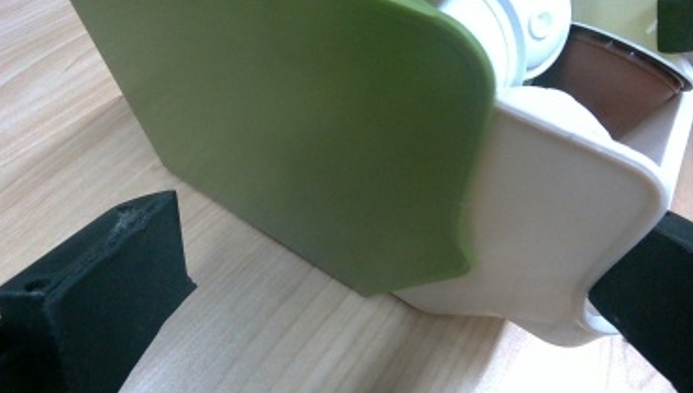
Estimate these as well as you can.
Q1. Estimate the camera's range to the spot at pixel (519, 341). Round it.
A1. Approx. 0.16 m.

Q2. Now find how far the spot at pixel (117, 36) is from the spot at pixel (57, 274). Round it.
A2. Approx. 0.10 m.

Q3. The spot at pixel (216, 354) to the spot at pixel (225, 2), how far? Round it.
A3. Approx. 0.13 m.

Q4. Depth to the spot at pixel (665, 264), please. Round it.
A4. Approx. 0.06 m.

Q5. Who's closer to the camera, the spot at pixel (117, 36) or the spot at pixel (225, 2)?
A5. The spot at pixel (225, 2).

